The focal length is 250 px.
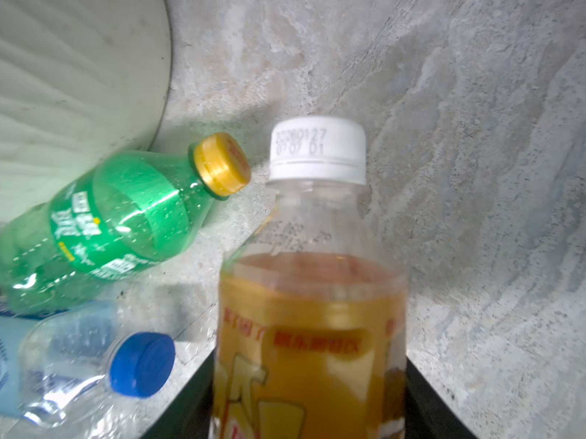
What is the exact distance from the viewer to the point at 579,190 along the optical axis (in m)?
0.119

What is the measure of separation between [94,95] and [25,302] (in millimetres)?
117

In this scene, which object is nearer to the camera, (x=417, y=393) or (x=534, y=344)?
(x=417, y=393)

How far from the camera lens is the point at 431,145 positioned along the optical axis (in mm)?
137

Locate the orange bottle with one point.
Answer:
[310,304]

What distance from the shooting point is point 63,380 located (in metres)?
0.145

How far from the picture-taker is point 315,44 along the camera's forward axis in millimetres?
153

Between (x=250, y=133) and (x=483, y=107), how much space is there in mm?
137

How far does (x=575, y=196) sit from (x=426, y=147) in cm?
7.6

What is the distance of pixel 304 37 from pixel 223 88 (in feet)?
0.200

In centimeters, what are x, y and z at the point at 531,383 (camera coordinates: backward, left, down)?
(-12.6, -12.6, 8.1)

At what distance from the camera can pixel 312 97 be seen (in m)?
0.154

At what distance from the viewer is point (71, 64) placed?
4.80 inches

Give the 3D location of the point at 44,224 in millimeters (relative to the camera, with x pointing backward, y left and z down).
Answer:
(-135, 129, 2)

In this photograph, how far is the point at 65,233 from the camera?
0.410 feet

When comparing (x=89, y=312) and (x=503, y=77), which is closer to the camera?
(x=503, y=77)

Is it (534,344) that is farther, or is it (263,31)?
(263,31)

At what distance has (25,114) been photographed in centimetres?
11.6
